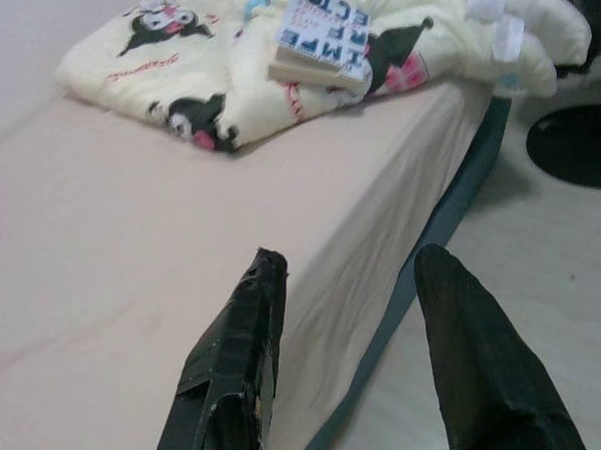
distance camera to the spot at 405,117:
0.616 metres
the spot at 260,130 / the spot at 372,262 distance:
0.260 metres
camera-nearest of the spot at 260,130 and the spot at 159,20:
the spot at 260,130
